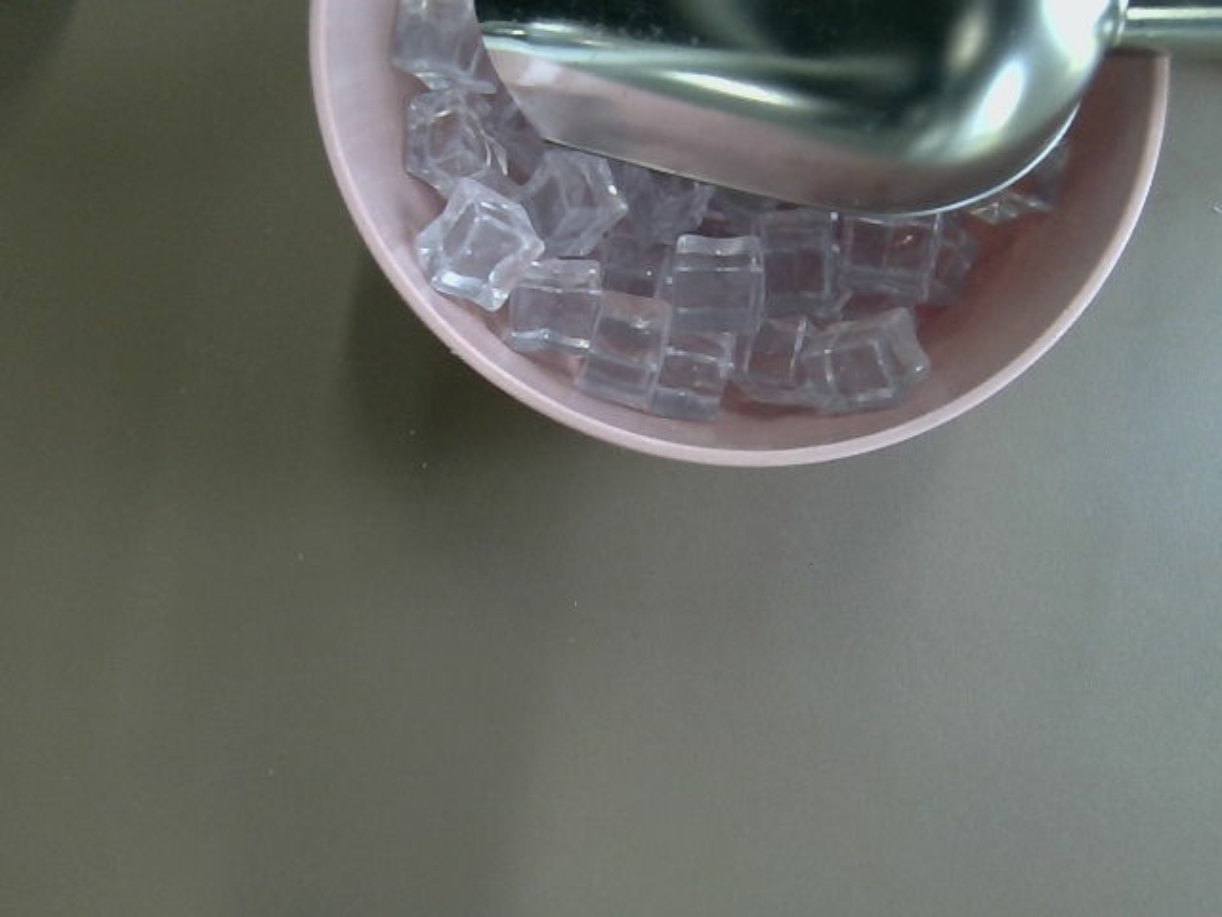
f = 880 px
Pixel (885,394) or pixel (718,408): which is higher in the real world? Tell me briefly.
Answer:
Pixel (885,394) is higher.
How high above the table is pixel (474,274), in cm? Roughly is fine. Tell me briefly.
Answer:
It's 7cm up.
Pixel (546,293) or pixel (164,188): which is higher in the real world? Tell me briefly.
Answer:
Pixel (546,293) is higher.
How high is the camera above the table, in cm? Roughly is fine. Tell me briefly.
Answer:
It's 29cm up.
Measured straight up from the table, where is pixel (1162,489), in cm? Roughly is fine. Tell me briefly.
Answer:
Its height is 0cm.
